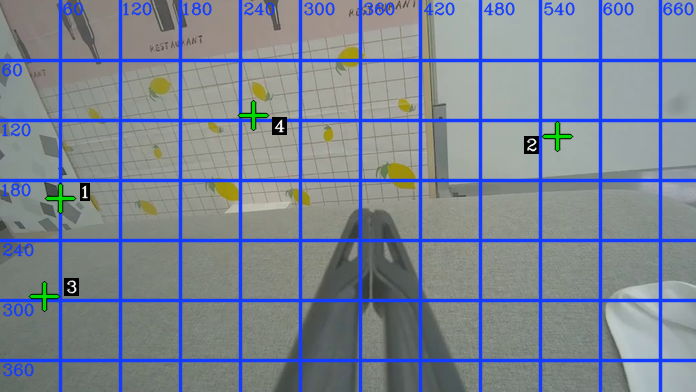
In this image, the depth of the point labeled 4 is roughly 39.3 inches.
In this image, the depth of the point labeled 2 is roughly 40.5 inches.
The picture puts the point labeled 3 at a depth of 16.1 inches.
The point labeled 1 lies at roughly 50.5 inches from the camera.
